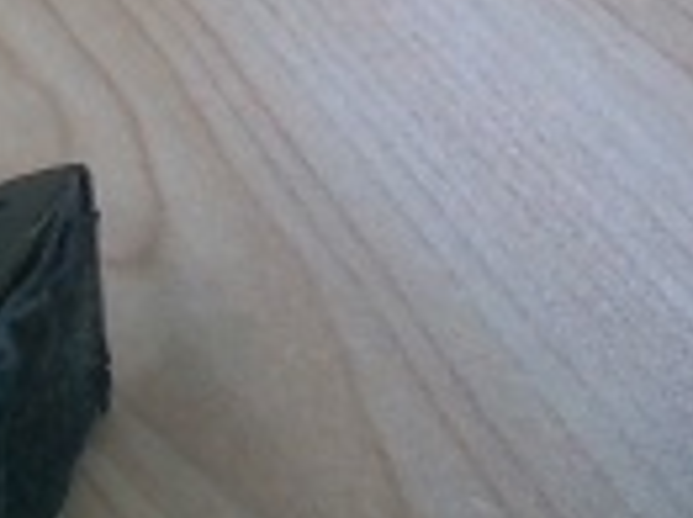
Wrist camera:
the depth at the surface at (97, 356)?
approx. 10.5 cm

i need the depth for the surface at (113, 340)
approx. 11.1 cm

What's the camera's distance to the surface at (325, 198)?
approx. 11.5 cm

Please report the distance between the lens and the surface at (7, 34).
approx. 12.5 cm

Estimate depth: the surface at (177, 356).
approx. 10.9 cm

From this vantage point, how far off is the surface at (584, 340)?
approx. 10.8 cm

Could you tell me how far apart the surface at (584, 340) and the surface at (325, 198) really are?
approx. 2.9 cm

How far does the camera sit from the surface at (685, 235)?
approx. 11.2 cm

